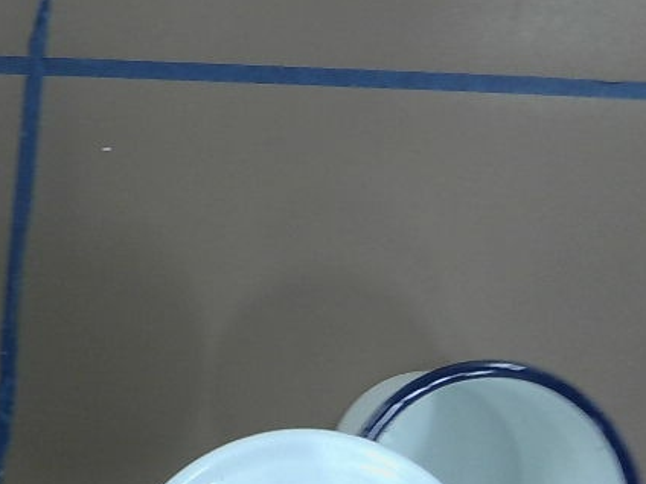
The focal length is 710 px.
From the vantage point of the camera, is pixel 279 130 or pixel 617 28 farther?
pixel 617 28

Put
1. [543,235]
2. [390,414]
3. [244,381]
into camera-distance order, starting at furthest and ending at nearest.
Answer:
[543,235] > [244,381] > [390,414]

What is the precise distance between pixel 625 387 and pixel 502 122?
0.15m

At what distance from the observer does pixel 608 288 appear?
372mm

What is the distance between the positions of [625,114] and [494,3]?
0.294ft

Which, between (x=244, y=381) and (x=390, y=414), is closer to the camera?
(x=390, y=414)

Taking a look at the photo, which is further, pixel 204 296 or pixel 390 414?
pixel 204 296

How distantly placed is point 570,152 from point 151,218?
21.8cm

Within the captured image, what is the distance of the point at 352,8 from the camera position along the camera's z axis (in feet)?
1.25

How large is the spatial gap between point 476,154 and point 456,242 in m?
0.05

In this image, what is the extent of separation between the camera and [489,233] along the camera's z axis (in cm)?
37.1

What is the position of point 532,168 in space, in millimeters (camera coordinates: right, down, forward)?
(107, -38, 378)

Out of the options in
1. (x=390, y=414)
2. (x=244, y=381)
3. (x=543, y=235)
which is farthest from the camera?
(x=543, y=235)

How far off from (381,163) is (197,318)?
123 mm

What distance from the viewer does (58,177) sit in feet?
1.16

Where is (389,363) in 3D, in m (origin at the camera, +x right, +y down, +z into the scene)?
(0.033, 0.061, 0.355)

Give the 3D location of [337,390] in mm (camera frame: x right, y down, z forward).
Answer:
(7, 74, 351)

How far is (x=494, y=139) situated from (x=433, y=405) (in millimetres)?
141

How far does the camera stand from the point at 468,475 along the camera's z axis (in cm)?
33.5

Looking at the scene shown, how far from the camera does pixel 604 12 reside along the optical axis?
395 millimetres

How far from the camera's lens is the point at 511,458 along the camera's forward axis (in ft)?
1.07

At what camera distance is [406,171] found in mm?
371

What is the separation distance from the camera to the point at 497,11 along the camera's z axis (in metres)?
0.39
